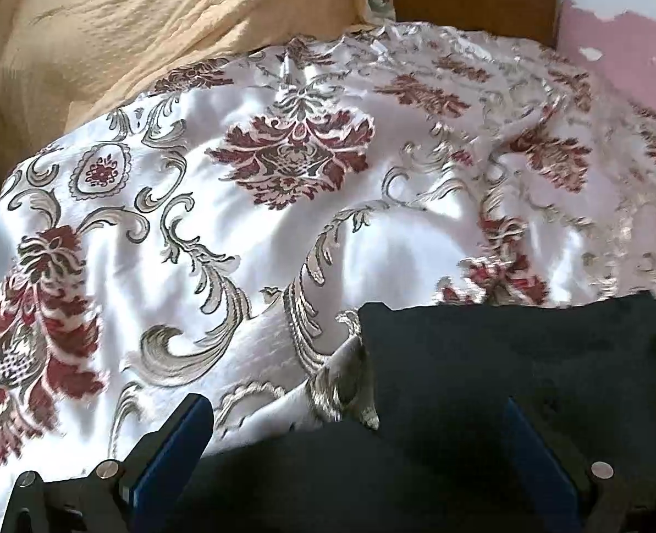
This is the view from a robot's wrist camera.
- How far is the spot at pixel (178, 182) from where the picture was taken?
A: 0.913 metres
B: 0.281 metres
C: 0.617 metres
D: 0.416 metres
- B
- Depth ordering question: the spot at pixel (420, 29) in front of the spot at pixel (559, 187) relative to the camera?
A: Yes
B: No
- B
- The spot at pixel (455, 241) — depth?
A: 0.209 metres
B: 0.340 metres
C: 0.553 metres
- A
- How far away does the spot at pixel (122, 306) sit from the point where this was shot?
A: 0.119 metres
B: 0.194 metres
- B
